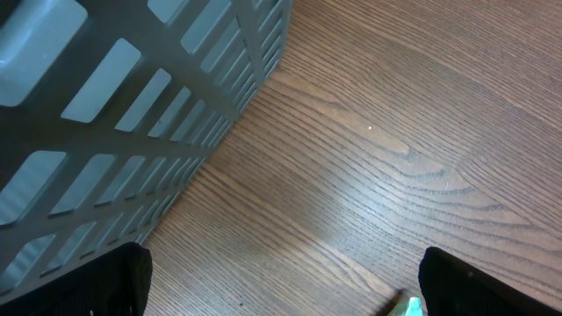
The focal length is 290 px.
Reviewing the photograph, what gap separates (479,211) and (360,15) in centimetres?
22.6

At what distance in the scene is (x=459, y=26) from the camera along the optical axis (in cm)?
28.3

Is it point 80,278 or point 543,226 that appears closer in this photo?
point 80,278

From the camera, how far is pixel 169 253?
286 mm

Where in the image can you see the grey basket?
[106,115]

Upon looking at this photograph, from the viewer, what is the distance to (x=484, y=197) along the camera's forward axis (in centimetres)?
27.1

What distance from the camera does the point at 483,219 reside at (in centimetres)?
27.0

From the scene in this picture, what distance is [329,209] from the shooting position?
0.28 meters

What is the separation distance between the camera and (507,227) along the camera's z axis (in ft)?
0.88

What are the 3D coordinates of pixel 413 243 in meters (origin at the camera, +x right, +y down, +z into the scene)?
(0.126, 0.082, 0.273)

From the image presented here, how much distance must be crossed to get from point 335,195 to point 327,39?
0.519 feet

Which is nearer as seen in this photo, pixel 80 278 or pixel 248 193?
pixel 80 278

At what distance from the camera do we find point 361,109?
0.28 metres

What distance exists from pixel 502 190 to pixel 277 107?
0.23 m

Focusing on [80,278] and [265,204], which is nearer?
[80,278]

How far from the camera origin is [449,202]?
0.896ft

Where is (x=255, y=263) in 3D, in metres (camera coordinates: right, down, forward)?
(-0.026, 0.103, 0.280)

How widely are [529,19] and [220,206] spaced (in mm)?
358
